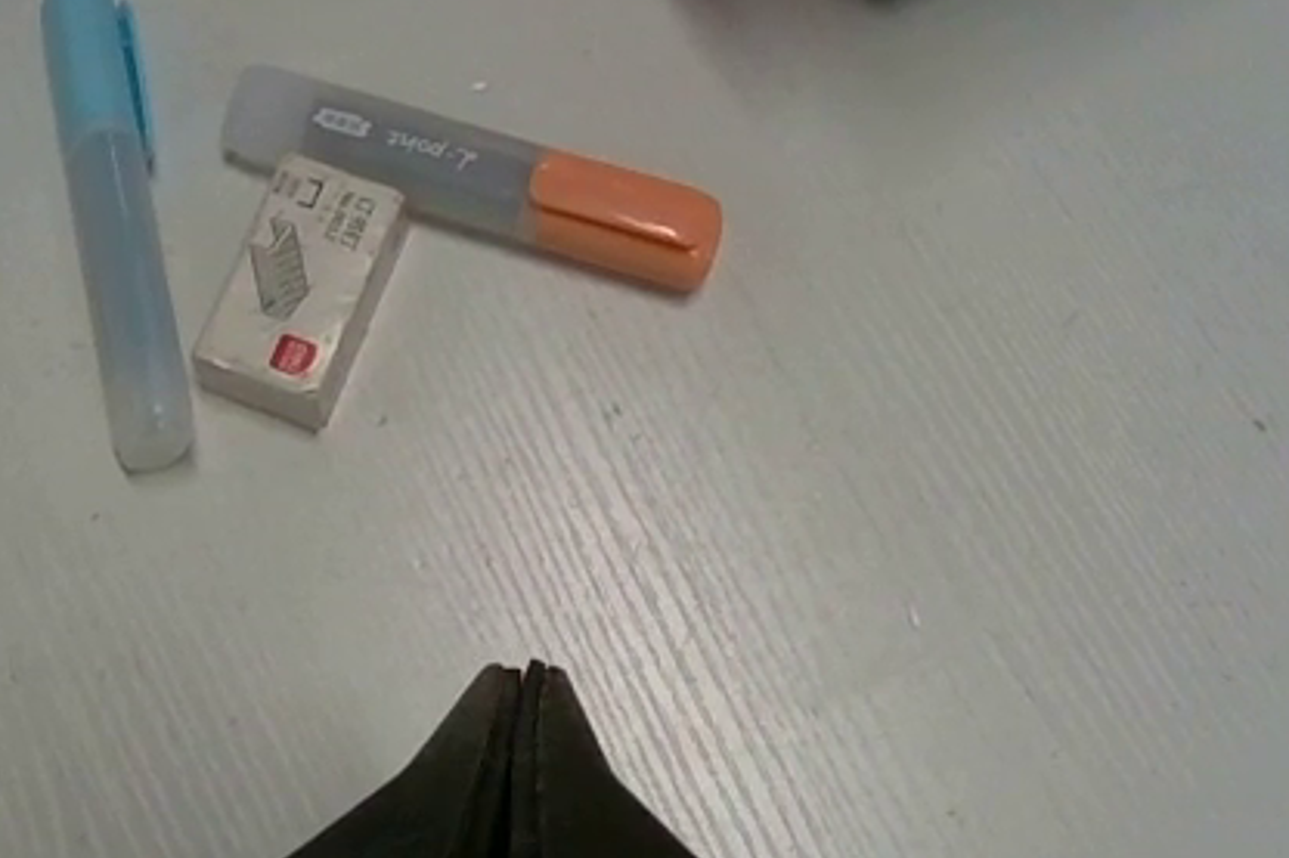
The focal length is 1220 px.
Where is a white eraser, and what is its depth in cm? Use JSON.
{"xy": [286, 326], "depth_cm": 26.5}
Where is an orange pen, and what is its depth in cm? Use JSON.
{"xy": [646, 227], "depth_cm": 27.6}
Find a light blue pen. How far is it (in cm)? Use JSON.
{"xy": [88, 26], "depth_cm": 27.5}
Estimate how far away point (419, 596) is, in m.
0.269
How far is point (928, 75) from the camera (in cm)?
31.1
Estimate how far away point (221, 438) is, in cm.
27.4
